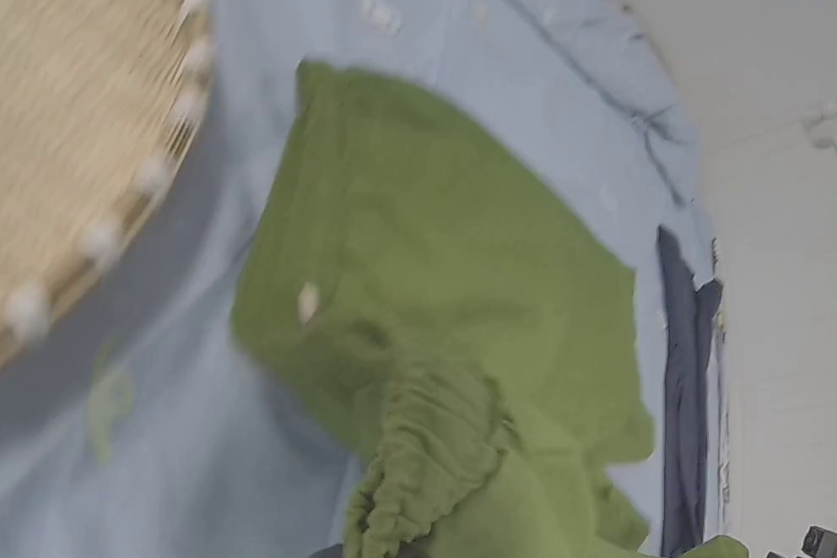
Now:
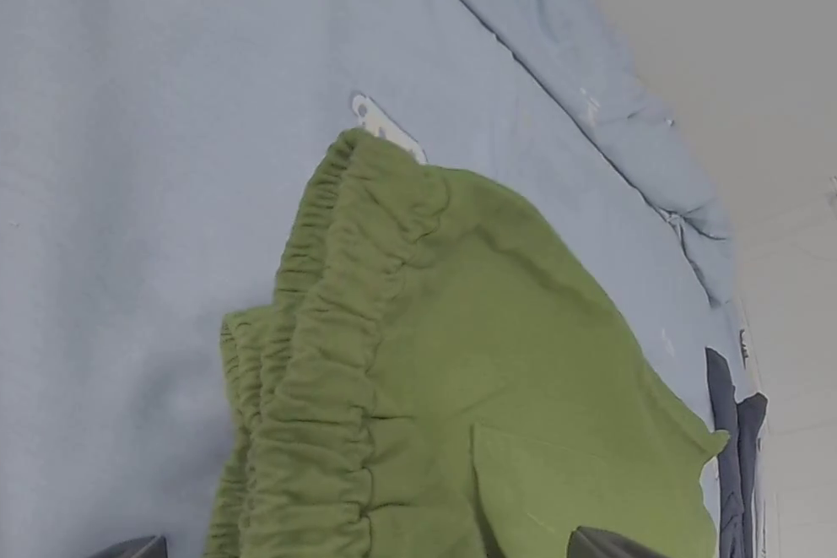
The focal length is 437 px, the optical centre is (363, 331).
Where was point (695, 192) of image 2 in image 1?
[657, 96]
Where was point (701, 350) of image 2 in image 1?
[653, 227]
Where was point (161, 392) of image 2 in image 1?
[261, 91]
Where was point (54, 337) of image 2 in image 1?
[216, 60]
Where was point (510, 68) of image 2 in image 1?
out of view
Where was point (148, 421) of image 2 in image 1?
[255, 100]
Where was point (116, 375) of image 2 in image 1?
[242, 80]
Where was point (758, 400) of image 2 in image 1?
[715, 286]
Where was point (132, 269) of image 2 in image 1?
[247, 44]
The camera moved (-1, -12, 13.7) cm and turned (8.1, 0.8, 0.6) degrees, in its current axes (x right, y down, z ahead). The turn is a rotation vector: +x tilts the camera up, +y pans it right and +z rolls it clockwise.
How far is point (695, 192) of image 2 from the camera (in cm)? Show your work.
In image 1: (657, 96)
Lens distortion: too large to triangulate
Depth ≈ 61.3 cm
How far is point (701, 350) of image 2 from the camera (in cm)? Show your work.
In image 1: (653, 227)
Lens distortion: too large to triangulate
Depth ≈ 55.1 cm
